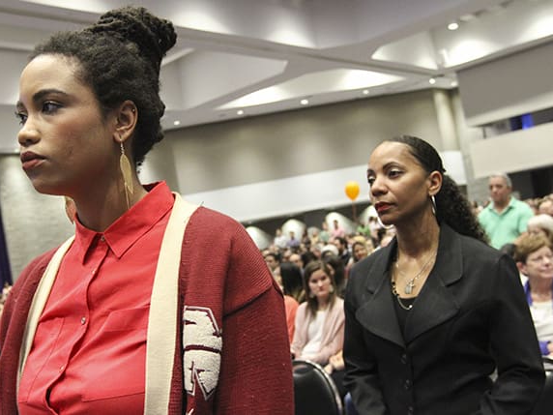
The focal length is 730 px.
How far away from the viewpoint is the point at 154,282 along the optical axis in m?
1.26

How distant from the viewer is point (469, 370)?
89.6 inches

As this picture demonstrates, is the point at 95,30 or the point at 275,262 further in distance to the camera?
the point at 275,262

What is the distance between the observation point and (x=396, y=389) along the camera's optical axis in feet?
7.74

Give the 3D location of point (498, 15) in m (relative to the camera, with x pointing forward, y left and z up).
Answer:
(14.47, -4.37, 3.78)

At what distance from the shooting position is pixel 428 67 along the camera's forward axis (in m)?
15.7

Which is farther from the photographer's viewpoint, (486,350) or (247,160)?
(247,160)

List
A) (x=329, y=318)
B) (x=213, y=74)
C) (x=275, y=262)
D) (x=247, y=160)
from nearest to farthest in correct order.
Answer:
(x=329, y=318), (x=275, y=262), (x=213, y=74), (x=247, y=160)

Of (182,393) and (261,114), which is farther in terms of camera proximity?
(261,114)

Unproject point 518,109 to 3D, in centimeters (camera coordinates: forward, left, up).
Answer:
(1516, -500, 202)

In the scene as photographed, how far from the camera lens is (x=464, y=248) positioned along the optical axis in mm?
2444

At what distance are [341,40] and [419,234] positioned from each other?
1013 cm

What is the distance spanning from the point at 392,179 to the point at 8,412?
5.12 ft

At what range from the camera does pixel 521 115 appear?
622 inches

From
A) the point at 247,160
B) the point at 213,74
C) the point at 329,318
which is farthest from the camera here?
the point at 247,160

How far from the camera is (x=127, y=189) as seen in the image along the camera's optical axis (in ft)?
4.48

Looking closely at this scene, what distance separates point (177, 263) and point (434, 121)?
1994 cm

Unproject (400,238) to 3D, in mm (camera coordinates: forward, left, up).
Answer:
(2579, -438, -109)

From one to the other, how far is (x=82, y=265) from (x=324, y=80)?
1619cm

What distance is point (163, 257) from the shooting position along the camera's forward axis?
4.19 ft

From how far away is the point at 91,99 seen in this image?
1.30 meters

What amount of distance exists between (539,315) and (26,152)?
354 centimetres

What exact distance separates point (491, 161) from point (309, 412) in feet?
44.9
